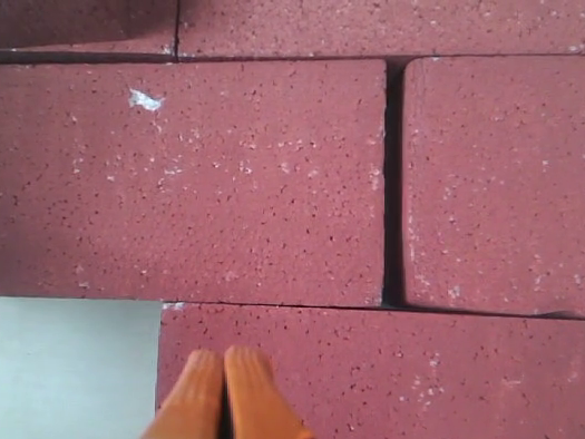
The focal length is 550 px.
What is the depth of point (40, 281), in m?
0.271
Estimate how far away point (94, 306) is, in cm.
31.5
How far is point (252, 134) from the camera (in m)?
0.266
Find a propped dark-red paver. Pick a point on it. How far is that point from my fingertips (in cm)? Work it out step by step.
Where the fingertips would meet: at (226, 390), depth ≈ 12.0 cm
Propped dark-red paver: at (216, 183), depth ≈ 26.5 cm
Ahead = object depth - fingertip depth = 26.5 - 12.0 = 14.5 cm
Right of the fingertips ≈ -0.5 cm
Down from the fingertips ≈ -6.1 cm
Distance = sqrt(ahead^2 + right^2 + down^2) = sqrt(14.5^2 + (-0.5)^2 + (-6.1)^2) = 15.7 cm
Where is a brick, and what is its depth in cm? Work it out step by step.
Location: (496, 125)
Edge pixels: (495, 58), (495, 311)
Size in the image = 311 - 58 = 253 px
Real size ≈ 11.5 cm
Distance = focal length * real size / size in the image = 550 * 11.5 / 253 = 25.0 cm
